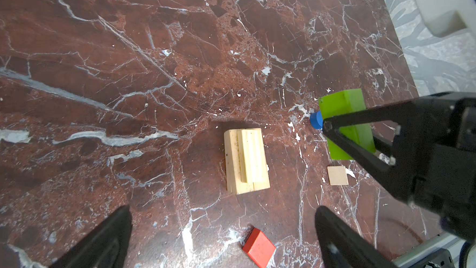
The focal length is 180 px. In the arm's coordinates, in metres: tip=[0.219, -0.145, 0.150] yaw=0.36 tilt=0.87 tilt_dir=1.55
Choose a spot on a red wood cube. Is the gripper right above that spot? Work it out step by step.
Red wood cube: at (259, 247)
Where the gripper would land: (175, 196)
Error right in the image ≈ 0.106 m
Error up in the image ≈ -0.060 m
Image right, in the arm's axes = (cos(yaw), sin(yaw)) = (cos(0.36), sin(0.36)) = (0.936, 0.352)
Image up, in the arm's axes = (-sin(yaw), cos(yaw)) = (-0.352, 0.936)
Move = error right * image right + error up * image up = 0.106 * (0.936, 0.352) + (-0.060) * (-0.352, 0.936) = (0.120, -0.019) m
Target = tip + move = (0.219, -0.145) + (0.120, -0.019) = (0.339, -0.164) m
Length of the move = sqrt(0.120^2 + (-0.019)^2) = 0.121 m
Lined up (within 0.02 m)? 0.121 >= 0.02, so no
